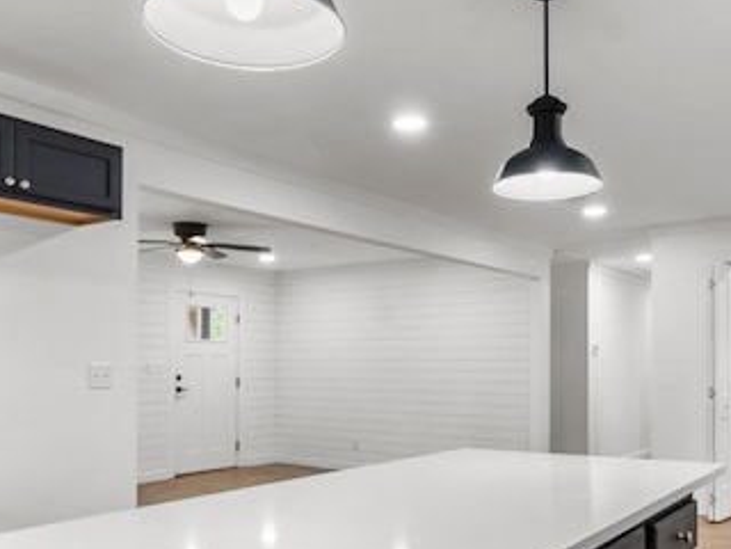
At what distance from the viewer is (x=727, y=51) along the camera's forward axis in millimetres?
2976

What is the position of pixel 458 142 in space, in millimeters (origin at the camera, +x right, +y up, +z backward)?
(506, 696, -4174)

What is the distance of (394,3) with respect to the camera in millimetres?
2642

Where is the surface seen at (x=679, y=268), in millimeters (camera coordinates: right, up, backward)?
(2637, 40, -6280)

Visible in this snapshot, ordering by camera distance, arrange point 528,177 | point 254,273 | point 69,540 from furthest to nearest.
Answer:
point 254,273
point 528,177
point 69,540

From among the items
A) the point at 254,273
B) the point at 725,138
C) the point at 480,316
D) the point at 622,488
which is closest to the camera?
the point at 622,488

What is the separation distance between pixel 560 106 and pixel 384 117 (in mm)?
1331

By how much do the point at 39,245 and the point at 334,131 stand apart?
59.5 inches

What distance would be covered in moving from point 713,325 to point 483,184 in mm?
2444

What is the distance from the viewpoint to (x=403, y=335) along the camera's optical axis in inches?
346

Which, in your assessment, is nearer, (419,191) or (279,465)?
(419,191)

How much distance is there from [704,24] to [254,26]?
1812 mm

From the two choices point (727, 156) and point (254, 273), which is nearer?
point (727, 156)

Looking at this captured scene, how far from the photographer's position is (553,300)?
837 cm

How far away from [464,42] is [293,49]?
1.36 meters

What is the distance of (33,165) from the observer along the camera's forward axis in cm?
305

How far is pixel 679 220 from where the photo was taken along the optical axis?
6113 mm

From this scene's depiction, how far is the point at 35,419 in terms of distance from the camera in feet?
10.8

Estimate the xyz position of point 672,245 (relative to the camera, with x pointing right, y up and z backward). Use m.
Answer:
(2.60, 0.23, -6.35)

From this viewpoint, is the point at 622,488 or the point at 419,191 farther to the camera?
the point at 419,191

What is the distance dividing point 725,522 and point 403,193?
3.61 m

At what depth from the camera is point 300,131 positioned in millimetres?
3997

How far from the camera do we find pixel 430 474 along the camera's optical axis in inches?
89.6
